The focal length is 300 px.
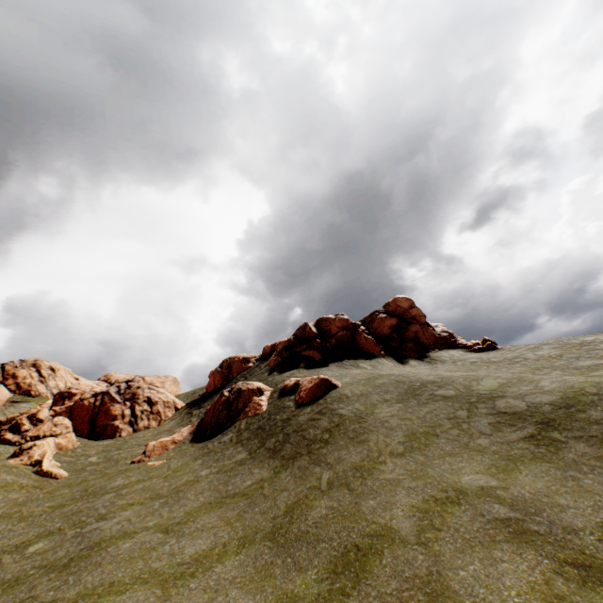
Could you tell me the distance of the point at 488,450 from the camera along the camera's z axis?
456 inches

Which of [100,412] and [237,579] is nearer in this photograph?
[237,579]

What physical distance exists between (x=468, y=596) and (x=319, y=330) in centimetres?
2629

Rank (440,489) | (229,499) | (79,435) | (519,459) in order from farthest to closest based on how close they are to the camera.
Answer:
1. (79,435)
2. (229,499)
3. (519,459)
4. (440,489)

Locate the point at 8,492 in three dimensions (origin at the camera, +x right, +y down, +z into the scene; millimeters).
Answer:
(-15803, 10273, 16234)

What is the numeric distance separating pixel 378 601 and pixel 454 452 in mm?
6978

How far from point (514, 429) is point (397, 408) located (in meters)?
5.16

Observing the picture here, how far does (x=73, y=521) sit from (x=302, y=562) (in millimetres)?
11304

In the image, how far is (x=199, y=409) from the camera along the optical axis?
102ft

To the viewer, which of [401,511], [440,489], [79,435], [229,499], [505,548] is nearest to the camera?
[505,548]

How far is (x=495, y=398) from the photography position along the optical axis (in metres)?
15.2

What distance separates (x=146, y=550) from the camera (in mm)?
9727

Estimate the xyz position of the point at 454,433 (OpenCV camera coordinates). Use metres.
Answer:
(6.68, 5.77, 13.15)

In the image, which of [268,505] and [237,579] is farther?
[268,505]

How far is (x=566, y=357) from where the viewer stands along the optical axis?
77.7ft

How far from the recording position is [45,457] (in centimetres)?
2055

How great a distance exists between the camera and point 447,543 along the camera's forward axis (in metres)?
7.61

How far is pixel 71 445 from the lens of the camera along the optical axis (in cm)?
2425

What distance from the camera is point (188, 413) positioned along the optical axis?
31250 mm

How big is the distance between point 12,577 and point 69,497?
6.70 metres

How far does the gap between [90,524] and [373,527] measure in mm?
11657

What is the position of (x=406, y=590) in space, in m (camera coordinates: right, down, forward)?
(2.30, 6.32, 6.59)
